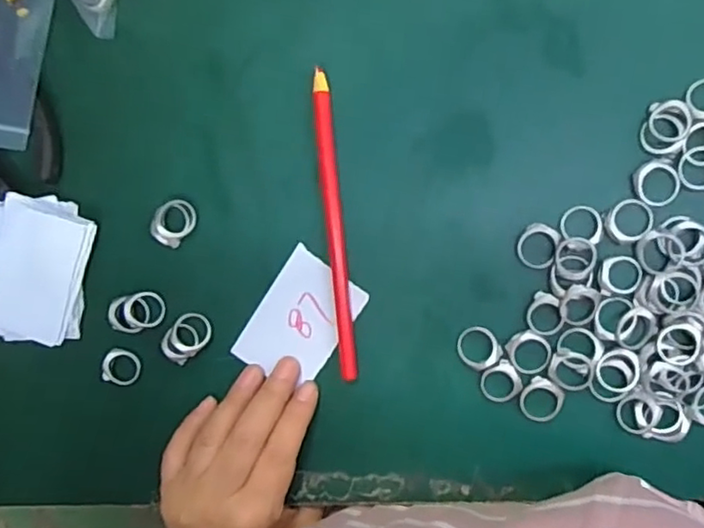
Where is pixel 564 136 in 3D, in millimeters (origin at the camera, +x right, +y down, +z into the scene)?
(113, -67, 325)

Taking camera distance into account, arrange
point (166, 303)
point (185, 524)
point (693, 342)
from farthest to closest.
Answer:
point (166, 303) > point (185, 524) > point (693, 342)

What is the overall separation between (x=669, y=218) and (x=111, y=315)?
0.318 metres

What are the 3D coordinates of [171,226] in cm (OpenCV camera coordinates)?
(-10.5, -2.1, 36.6)

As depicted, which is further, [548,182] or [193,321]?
[193,321]

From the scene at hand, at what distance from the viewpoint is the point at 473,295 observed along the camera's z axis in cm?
33.4

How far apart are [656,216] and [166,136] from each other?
274mm

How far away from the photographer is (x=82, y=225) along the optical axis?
0.371m

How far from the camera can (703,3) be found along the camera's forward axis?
309 millimetres

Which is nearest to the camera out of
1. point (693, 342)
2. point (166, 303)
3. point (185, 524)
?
point (693, 342)

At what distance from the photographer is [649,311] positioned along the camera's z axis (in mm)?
311

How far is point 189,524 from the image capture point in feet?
1.109

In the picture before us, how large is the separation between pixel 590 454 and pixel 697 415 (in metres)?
0.058

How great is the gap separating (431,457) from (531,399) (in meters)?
0.066

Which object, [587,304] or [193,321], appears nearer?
[587,304]

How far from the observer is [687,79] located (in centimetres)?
31.2

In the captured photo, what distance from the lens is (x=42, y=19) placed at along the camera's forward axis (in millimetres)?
379

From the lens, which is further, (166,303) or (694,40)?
(166,303)

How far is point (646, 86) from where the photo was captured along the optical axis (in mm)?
316

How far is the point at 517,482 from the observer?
0.332 meters

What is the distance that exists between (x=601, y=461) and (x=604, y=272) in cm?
10.3

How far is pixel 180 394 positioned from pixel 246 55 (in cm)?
19.9

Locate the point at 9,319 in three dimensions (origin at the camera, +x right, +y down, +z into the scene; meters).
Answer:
(-0.213, 0.035, 0.394)
